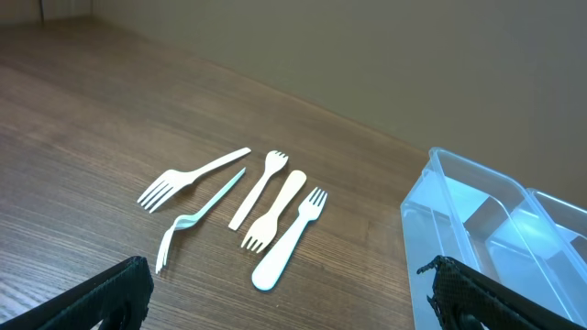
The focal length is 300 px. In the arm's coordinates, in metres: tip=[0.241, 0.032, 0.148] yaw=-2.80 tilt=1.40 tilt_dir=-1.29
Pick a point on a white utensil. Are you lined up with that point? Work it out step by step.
White utensil: at (261, 233)
Going straight down, the gripper lands: below the image
Error right in the image ≈ 0.019 m
Error up in the image ≈ 0.150 m
Image right, in the arm's axes = (cos(yaw), sin(yaw)) = (cos(-2.80), sin(-2.80)) = (-0.942, -0.335)
Image up, in the arm's axes = (-sin(yaw), cos(yaw)) = (0.335, -0.942)
Move = error right · image right + error up · image up = 0.019 · (-0.942, -0.335) + 0.150 · (0.335, -0.942) = (0.032, -0.148) m
New position = tip + move = (0.241, 0.032) + (0.032, -0.148) = (0.273, -0.116) m
Distance to move = √(0.032² + (-0.148)²) = 0.151 m
Lined up (within 0.02 m)? 0.151 ≥ 0.02, so no
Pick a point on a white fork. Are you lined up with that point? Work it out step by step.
White fork: at (174, 179)
Going straight down, the gripper lands: below the image
Error right in the image ≈ -0.083 m
Error up in the image ≈ 0.188 m
Image right, in the arm's axes = (cos(yaw), sin(yaw)) = (cos(-2.80), sin(-2.80)) = (-0.942, -0.335)
Image up, in the arm's axes = (-sin(yaw), cos(yaw)) = (0.335, -0.942)
Move = error right · image right + error up · image up = -0.083 · (-0.942, -0.335) + 0.188 · (0.335, -0.942) = (0.141, -0.149) m
New position = tip + move = (0.241, 0.032) + (0.141, -0.149) = (0.382, -0.117) m
Distance to move = √(0.141² + (-0.149)²) = 0.205 m
Lined up (within 0.02 m)? 0.205 ≥ 0.02, so no
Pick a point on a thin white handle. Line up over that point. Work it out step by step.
Thin white handle: at (268, 271)
Going straight down, the gripper lands: below the image
Error right in the image ≈ 0.030 m
Error up in the image ≈ 0.107 m
Image right, in the arm's axes = (cos(yaw), sin(yaw)) = (cos(-2.80), sin(-2.80)) = (-0.942, -0.335)
Image up, in the arm's axes = (-sin(yaw), cos(yaw)) = (0.335, -0.942)
Move = error right · image right + error up · image up = 0.030 · (-0.942, -0.335) + 0.107 · (0.335, -0.942) = (0.008, -0.111) m
New position = tip + move = (0.241, 0.032) + (0.008, -0.111) = (0.249, -0.079) m
Distance to move = √(0.008² + (-0.111)²) = 0.111 m
Already lined up (within 0.02 m)? 0.111 ≥ 0.02, so no
